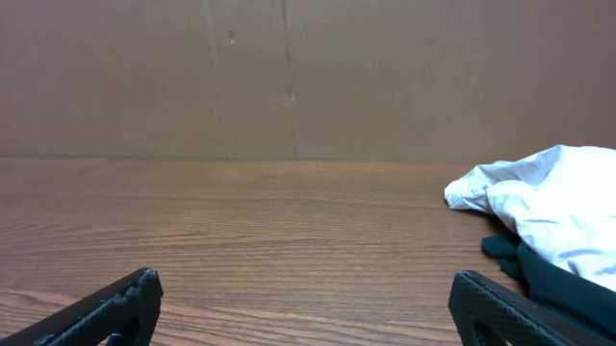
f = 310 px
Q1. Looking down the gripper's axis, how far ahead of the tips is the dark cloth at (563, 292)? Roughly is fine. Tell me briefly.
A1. 0.12 metres ahead.

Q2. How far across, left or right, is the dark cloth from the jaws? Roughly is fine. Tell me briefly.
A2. It comes to 0.21 metres to the right.

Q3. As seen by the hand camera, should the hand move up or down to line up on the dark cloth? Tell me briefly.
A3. Camera frame says down.

